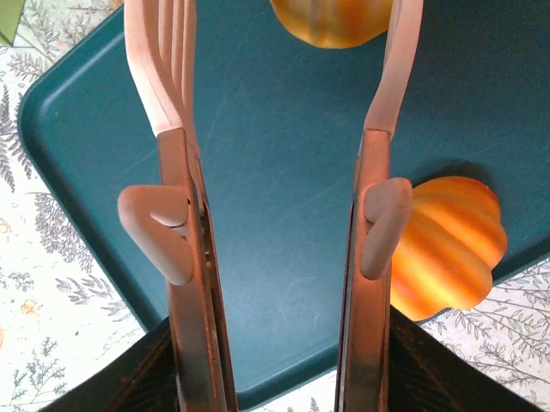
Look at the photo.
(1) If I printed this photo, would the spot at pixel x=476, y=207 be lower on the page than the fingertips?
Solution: no
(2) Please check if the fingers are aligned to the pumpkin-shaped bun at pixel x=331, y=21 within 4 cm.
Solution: no
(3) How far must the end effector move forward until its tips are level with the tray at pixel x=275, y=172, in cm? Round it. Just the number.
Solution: 13
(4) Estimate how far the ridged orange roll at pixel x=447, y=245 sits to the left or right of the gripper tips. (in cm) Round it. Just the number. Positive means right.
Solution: 8
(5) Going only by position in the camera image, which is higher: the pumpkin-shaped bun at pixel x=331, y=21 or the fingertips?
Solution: the pumpkin-shaped bun at pixel x=331, y=21
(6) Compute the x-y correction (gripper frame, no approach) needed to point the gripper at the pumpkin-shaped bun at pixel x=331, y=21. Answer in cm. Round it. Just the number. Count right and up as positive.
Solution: [3, 8]
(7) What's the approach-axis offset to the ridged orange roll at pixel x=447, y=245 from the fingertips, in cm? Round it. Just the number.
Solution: 7
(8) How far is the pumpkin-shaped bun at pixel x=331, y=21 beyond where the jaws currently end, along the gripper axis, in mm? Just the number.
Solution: 130
